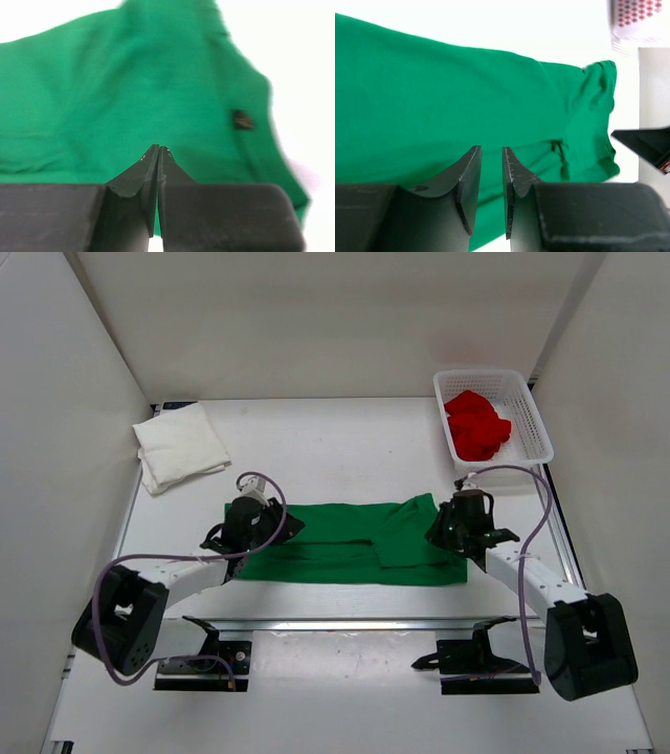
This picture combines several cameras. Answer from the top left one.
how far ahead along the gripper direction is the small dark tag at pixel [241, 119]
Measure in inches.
0.9 inches
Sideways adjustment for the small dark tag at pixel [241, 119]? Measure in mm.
63 millimetres to the right
